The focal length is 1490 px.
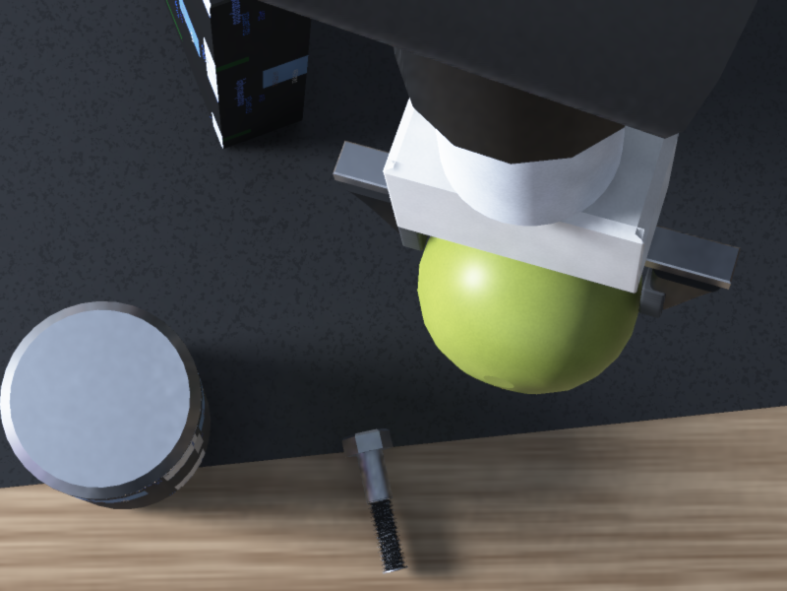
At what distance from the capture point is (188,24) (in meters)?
0.617

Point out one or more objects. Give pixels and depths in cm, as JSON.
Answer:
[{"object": "can", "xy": [106, 406], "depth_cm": 55.2}]

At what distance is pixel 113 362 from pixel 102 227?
13.5cm

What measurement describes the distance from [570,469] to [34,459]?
0.248m

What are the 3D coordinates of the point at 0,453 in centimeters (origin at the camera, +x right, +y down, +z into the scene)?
(-17.2, 6.9, 65.4)

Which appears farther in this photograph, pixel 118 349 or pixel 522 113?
pixel 118 349

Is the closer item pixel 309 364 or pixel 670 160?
pixel 670 160

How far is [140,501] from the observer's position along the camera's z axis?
610mm

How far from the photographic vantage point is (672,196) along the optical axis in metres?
0.701

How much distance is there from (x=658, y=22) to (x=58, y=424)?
35.8 cm

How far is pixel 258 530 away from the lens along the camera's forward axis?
658 millimetres

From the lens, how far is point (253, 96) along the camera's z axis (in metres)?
0.627

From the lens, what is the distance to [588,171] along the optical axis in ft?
1.190

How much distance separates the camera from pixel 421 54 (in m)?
0.283

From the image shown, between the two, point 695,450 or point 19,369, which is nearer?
point 19,369

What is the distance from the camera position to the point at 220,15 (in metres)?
0.523

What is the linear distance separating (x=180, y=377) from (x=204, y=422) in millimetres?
44

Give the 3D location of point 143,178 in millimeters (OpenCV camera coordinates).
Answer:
(-114, -53, 681)
